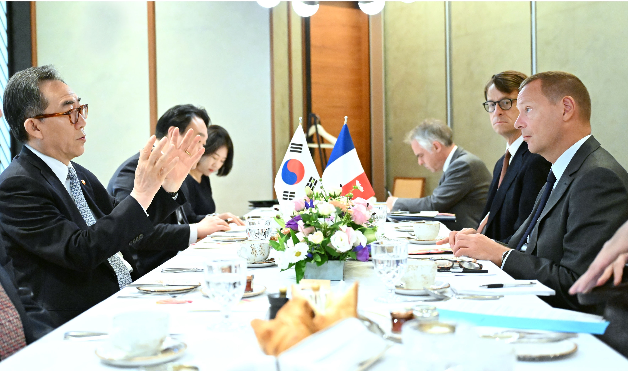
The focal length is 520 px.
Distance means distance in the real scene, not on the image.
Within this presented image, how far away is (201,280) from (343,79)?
5.71 meters

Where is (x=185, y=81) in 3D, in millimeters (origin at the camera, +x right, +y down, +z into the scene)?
(-1425, -1154, 5734)

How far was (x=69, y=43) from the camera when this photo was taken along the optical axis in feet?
17.3

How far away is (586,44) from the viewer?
4684 millimetres

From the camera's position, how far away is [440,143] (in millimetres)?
4328

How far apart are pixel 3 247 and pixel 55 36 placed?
4400mm

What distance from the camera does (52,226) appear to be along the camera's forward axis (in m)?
1.76

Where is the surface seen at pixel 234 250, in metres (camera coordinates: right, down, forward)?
(-0.34, 0.28, 2.24)

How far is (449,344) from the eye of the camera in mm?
709

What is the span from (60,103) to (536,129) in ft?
6.18

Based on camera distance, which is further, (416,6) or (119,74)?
(416,6)

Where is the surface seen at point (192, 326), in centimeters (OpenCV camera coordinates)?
(-27, 31, 114)

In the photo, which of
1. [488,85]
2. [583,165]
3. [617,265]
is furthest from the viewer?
[488,85]

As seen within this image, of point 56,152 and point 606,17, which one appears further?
point 606,17

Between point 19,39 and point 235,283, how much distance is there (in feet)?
16.5

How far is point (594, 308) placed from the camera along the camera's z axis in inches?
63.3

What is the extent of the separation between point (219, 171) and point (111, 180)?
5.39 ft

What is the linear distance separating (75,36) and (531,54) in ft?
15.4

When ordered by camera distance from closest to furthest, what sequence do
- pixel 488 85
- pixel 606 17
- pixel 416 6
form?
pixel 488 85 → pixel 606 17 → pixel 416 6

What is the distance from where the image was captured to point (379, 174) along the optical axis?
7059 millimetres

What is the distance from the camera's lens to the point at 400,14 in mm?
6781

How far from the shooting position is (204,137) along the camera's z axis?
11.1 ft

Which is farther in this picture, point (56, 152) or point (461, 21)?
point (461, 21)
